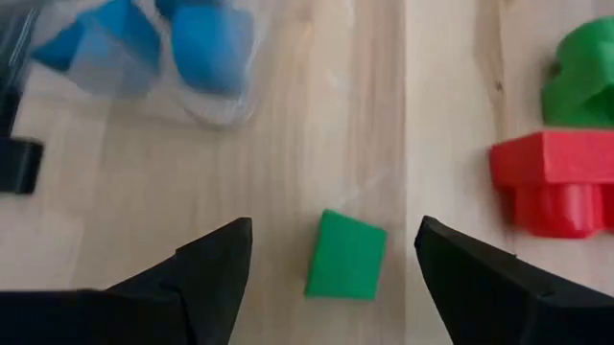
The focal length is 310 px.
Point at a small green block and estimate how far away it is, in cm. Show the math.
Pixel: (345, 257)
Opposite edges: (339, 298), (355, 219)
Apparent span = sqrt((355 - 339)^2 + (298 - 219)^2) = 81 px
True span: about 3.0 cm
Depth = focal length * true span / apparent span = 310 * 3.0 / 81 = 11.5 cm
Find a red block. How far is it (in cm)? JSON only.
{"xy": [556, 182], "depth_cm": 10.5}
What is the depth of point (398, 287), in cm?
12.6
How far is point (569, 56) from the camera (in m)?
0.13
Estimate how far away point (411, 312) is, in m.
0.12
